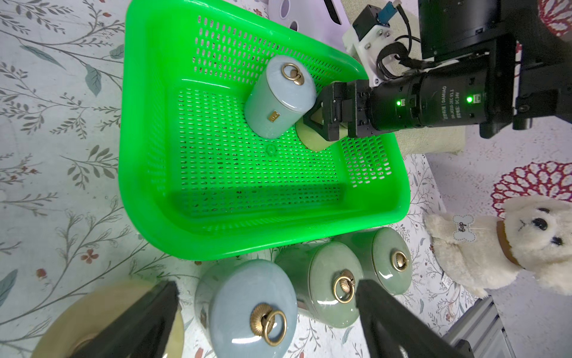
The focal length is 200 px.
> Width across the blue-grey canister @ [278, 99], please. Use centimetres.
7.8 cm
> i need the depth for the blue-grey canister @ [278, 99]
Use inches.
9.9 in
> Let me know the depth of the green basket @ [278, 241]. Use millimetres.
180 mm
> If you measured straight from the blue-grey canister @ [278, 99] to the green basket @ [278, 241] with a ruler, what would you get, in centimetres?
16.2 cm
